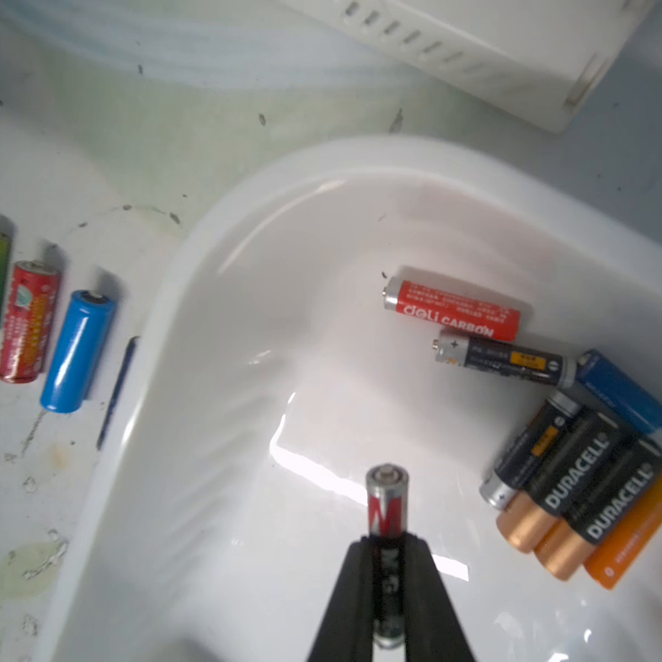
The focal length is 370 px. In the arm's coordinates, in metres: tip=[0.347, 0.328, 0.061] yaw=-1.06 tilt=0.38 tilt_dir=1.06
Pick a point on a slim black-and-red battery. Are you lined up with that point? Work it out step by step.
Slim black-and-red battery: pixel (386, 479)
Where the gripper would land: (402, 469)
Gap right in the image ≈ 0.003 m
Gap up in the image ≈ 0.021 m, after correcting for the viewing angle (in raw pixels, the point is below the landing spot)
Image right, in the arm's axes = (cos(yaw), sin(yaw)) = (cos(-1.06), sin(-1.06)) = (0.489, -0.872)
Image up, in the arm's axes = (-sin(yaw), cos(yaw)) = (0.872, 0.489)
Move = gap right × image right + gap up × image up = 0.003 × (0.489, -0.872) + 0.021 × (0.872, 0.489) = (0.020, 0.008) m
Goal = tip + move = (0.347, 0.328) + (0.020, 0.008) = (0.367, 0.336) m
Distance to move = √(0.020² + 0.008²) = 0.022 m
Lined up (within 0.02 m)? 0.022 ≥ 0.02, so no
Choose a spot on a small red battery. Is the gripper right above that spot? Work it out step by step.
Small red battery: pixel (33, 288)
Where the gripper would land: (402, 469)
Gap right in the image ≈ -0.153 m
Gap up in the image ≈ 0.060 m
Image right, in the arm's axes = (cos(yaw), sin(yaw)) = (cos(-1.06), sin(-1.06)) = (0.489, -0.872)
Image up, in the arm's axes = (-sin(yaw), cos(yaw)) = (0.872, 0.489)
Move = gap right × image right + gap up × image up = -0.153 × (0.489, -0.872) + 0.060 × (0.872, 0.489) = (-0.022, 0.163) m
Goal = tip + move = (0.347, 0.328) + (-0.022, 0.163) = (0.325, 0.491) m
Distance to move = √((-0.022)² + 0.163²) = 0.164 m
Lined up (within 0.02 m)? 0.164 ≥ 0.02, so no
